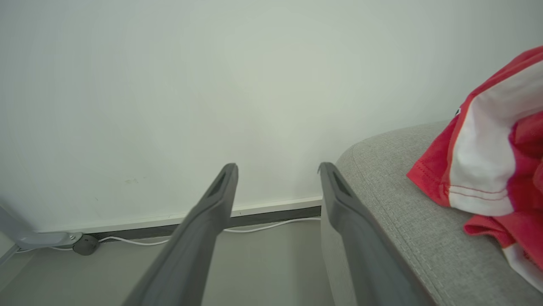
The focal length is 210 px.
[request] Is the spot at pixel 475,210 nearer the camera than the spot at pixel 404,105, or is it the reverse?
[1] the spot at pixel 475,210
[2] the spot at pixel 404,105
[reply] [1]
[request] distance camera the spot at pixel 304,188
[1] 52.5 cm
[2] 8.2 cm
[3] 28.3 cm
[4] 15.3 cm
[reply] [1]
[request] How much distance lies between the spot at pixel 304,188 and the spot at pixel 446,259, point to point?
[1] 364.6 cm
[2] 82.5 cm
[3] 173.4 cm
[4] 39.2 cm
[reply] [4]
[request] Find the depth of the spot at pixel 412,45.
[1] 78.5 cm
[2] 24.2 cm
[3] 35.8 cm
[4] 53.0 cm
[reply] [3]
